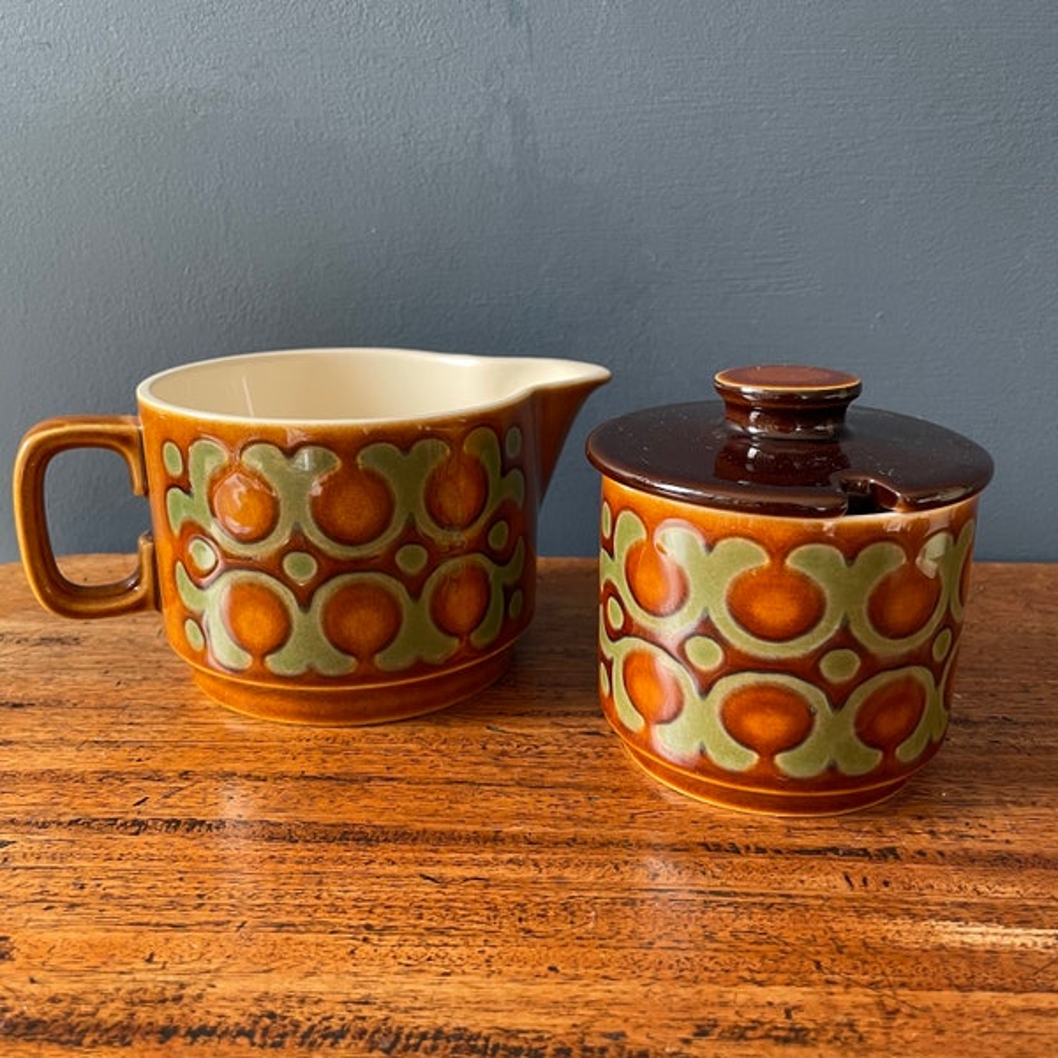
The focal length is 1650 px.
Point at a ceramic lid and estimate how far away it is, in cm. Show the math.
Position in the image: (789, 450)
Endpoints: (588, 439), (990, 461)
Span in the image = √((990 - 588)² + (461 - 439)²) = 403 px
True span ≈ 9.4 cm
Depth = focal length · true span / span in the image = 1650 · 9.4 / 403 = 38.5 cm
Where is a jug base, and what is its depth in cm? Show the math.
Position in the image: (355, 697)
Endpoints: (214, 700), (503, 672)
Span in the image = √((503 - 214)² + (700 - 672)²) = 290 px
True span ≈ 7.6 cm
Depth = focal length · true span / span in the image = 1650 · 7.6 / 290 = 43.2 cm
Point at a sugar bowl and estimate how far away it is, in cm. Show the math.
Position in the image: (782, 591)
Endpoints: (778, 813), (789, 365)
Span in the image = √((789 - 778)² + (813 - 365)²) = 448 px
True span ≈ 10.2 cm
Depth = focal length · true span / span in the image = 1650 · 10.2 / 448 = 37.6 cm
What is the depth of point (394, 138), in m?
0.518
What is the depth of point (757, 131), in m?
0.512
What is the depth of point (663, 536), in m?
0.376
